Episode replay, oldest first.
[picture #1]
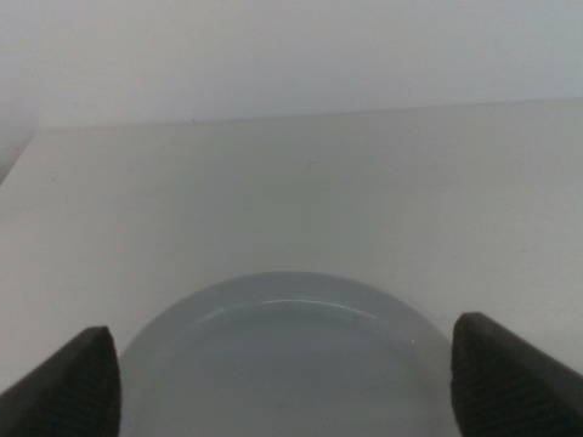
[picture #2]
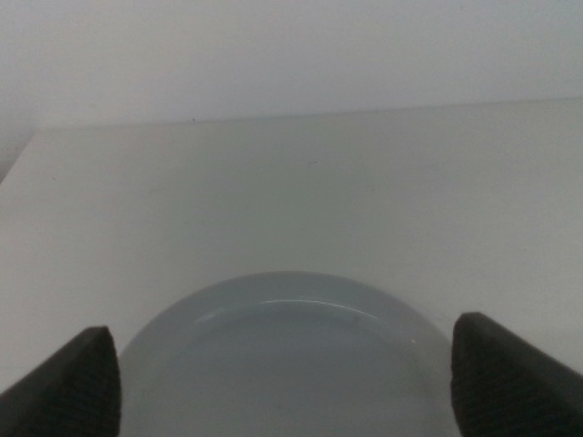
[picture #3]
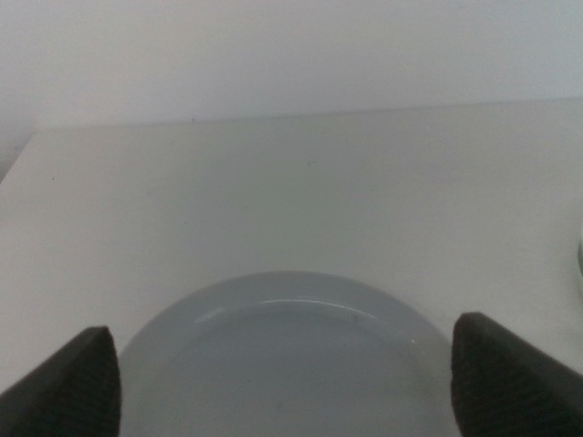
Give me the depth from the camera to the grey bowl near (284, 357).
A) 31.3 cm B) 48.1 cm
A
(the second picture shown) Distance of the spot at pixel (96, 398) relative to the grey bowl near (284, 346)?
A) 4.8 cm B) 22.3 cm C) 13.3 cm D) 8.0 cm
B
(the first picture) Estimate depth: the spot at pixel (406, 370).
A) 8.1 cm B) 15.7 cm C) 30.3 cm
C
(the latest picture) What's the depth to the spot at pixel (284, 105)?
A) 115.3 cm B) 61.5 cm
B
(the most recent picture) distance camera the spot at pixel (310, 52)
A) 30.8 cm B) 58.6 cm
B
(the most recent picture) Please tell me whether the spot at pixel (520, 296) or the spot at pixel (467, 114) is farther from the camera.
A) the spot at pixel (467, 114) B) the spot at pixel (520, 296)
A
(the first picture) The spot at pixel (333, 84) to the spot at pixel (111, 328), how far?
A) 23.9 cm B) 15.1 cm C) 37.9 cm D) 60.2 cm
C
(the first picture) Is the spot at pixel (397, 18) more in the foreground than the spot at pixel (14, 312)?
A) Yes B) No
B
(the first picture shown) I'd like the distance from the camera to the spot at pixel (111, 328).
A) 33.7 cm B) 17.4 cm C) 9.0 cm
A
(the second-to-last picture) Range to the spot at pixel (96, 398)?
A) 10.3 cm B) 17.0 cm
A
